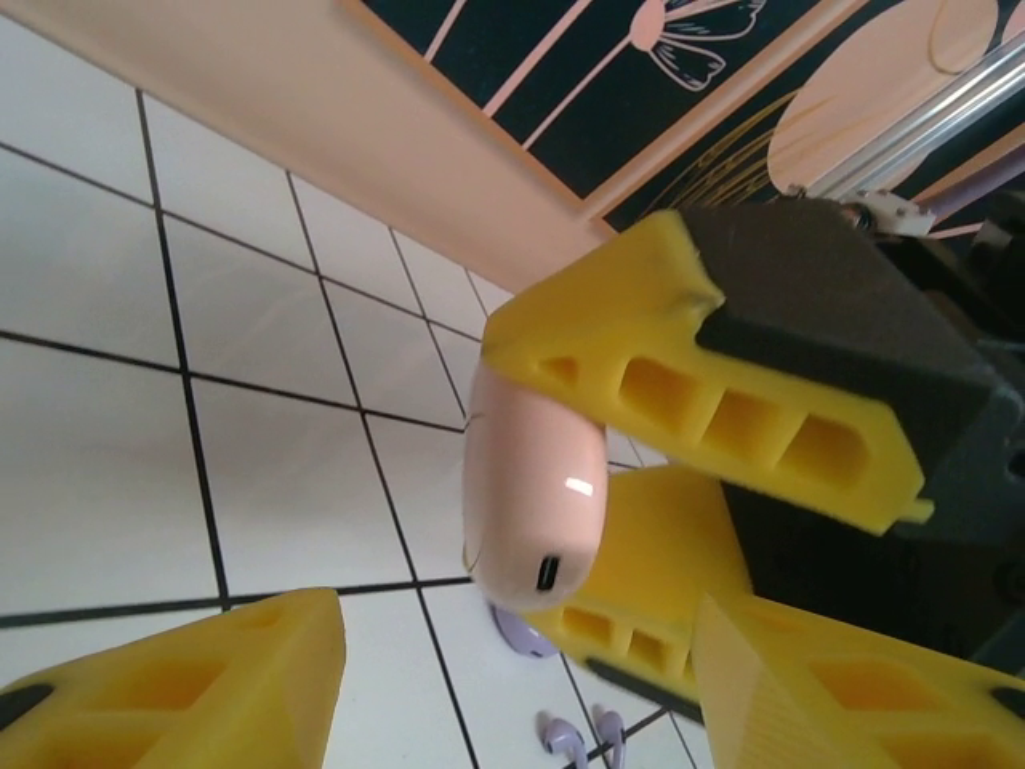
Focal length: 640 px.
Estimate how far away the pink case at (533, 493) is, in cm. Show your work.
Actual size ≈ 3.5 cm
Edge pixels: (525, 610), (541, 394)
Apparent size = √((541 - 525)² + (610 - 394)²) = 217 px
Depth = focal length · actual size / apparent size = 640 · 3.5 / 217 = 10.3 cm
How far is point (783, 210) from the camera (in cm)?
10.8
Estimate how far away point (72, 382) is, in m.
0.225
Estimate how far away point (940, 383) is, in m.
0.075
